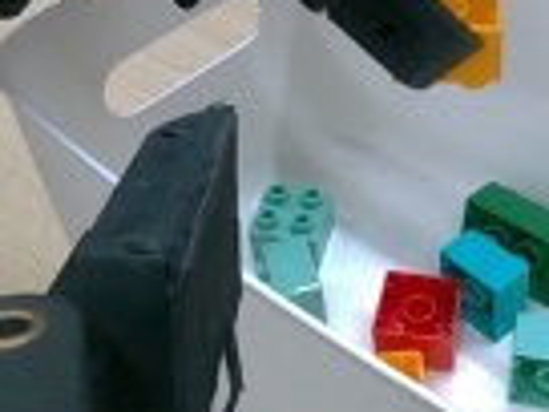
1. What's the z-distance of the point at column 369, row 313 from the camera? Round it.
38 cm.
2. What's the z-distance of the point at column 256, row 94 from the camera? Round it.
41 cm.
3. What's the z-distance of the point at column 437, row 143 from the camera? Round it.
41 cm.
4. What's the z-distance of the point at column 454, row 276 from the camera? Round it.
36 cm.
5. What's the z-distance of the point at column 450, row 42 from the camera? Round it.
23 cm.
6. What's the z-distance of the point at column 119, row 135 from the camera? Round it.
36 cm.
